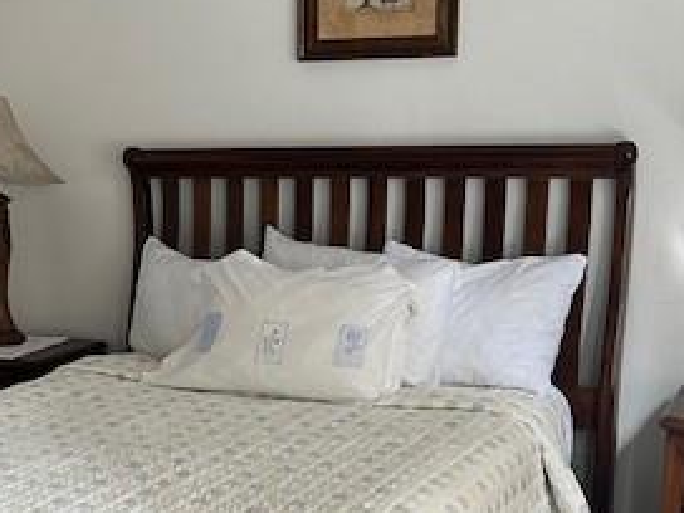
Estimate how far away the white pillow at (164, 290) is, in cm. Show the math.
Endpoints: (174, 249), (157, 358)
Physical size ≈ 31.2 cm
Size in pixels = √((174 - 157)² + (358 - 249)²) = 110 px
Focal length ≈ 1170 px
Distance from the camera = focal length · physical size / size in pixels = 1170 · 31.2 / 110 = 331.9 cm
